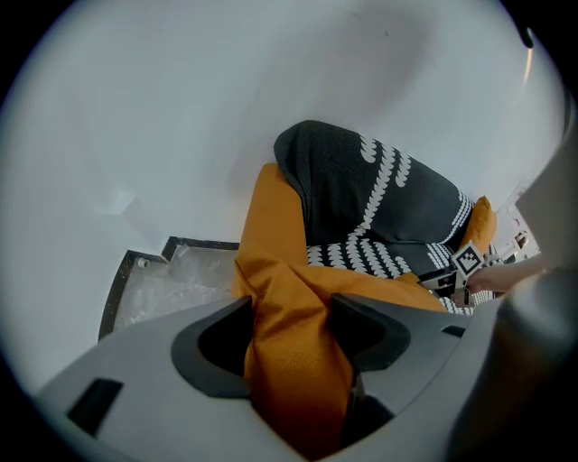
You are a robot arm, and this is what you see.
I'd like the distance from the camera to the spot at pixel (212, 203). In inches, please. About 17.4 in from the camera.
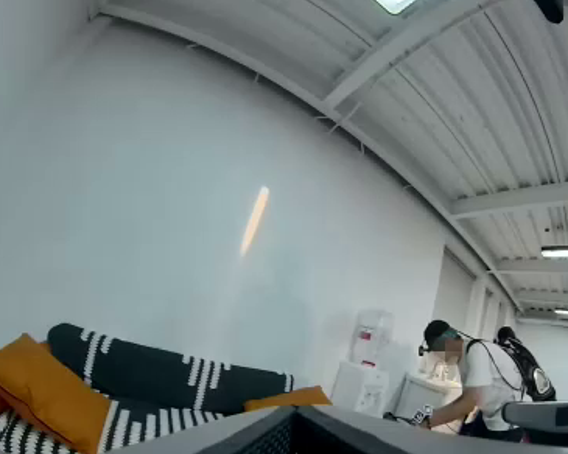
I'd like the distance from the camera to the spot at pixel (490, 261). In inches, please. About 115.7 in from the camera.
